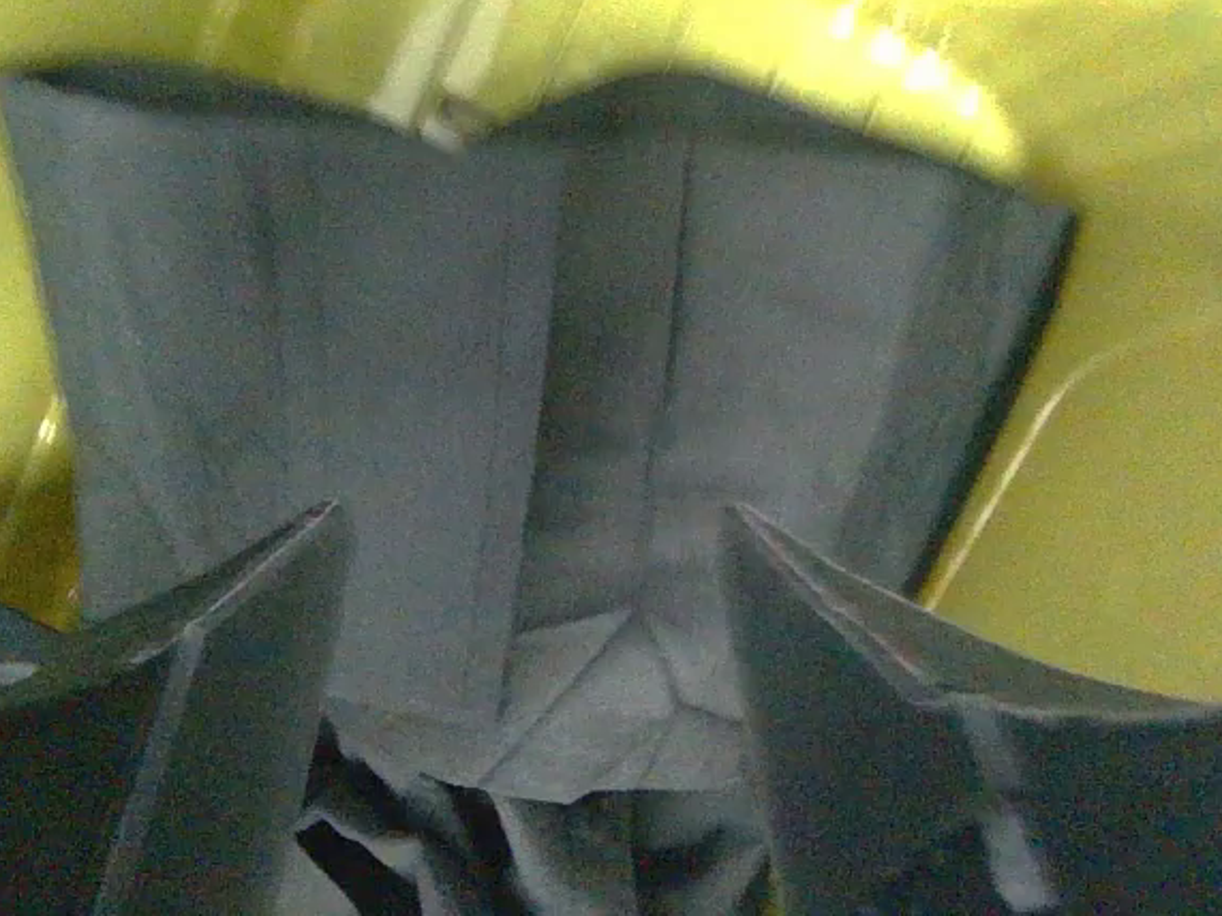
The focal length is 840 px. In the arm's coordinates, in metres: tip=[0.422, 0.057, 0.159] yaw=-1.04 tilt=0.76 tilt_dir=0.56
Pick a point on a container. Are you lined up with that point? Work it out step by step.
Container: at (1146, 18)
Spot straight below the gripper: (536, 473)
Error right in the picture ≈ 0.134 m
Error up in the picture ≈ 0.102 m
Picture right, in the arm's axes = (cos(yaw), sin(yaw)) = (cos(-1.04), sin(-1.04)) = (0.506, -0.862)
Picture up, in the arm's axes = (-sin(yaw), cos(yaw)) = (0.862, 0.506)
Move = error right × picture right + error up × picture up = 0.134 × (0.506, -0.862) + 0.102 × (0.862, 0.506) = (0.156, -0.064) m
Goal = tip + move = (0.422, 0.057) + (0.156, -0.064) = (0.578, -0.007) m
Distance to move = √(0.156² + (-0.064)²) = 0.169 m
Lined up (within 0.02 m)? 0.169 ≥ 0.02, so no
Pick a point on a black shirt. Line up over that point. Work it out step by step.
Black shirt: at (399, 317)
Spot straight below the gripper: (536, 473)
Error right in the picture ≈ -0.028 m
Error up in the picture ≈ 0.035 m
Picture right, in the arm's axes = (cos(yaw), sin(yaw)) = (cos(-1.04), sin(-1.04)) = (0.506, -0.862)
Picture up, in the arm's axes = (-sin(yaw), cos(yaw)) = (0.862, 0.506)
Move = error right × picture right + error up × picture up = -0.028 × (0.506, -0.862) + 0.035 × (0.862, 0.506) = (0.016, 0.042) m
Goal = tip + move = (0.422, 0.057) + (0.016, 0.042) = (0.438, 0.099) m
Distance to move = √(0.016² + 0.042²) = 0.045 m
Lined up before the move (within 0.02 m)? 0.045 ≥ 0.02, so no
